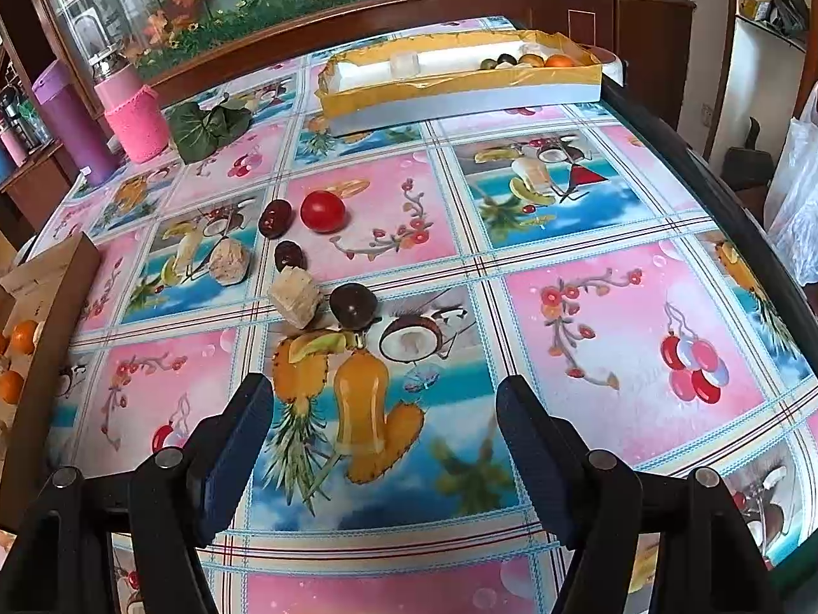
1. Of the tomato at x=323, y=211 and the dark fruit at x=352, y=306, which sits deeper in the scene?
the tomato
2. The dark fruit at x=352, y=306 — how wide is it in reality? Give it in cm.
2.5 cm
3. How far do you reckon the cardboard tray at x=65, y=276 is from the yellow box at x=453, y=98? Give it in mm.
402 mm
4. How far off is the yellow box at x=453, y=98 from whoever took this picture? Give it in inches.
13.3 in
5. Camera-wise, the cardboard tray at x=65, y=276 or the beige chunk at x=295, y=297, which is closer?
the beige chunk
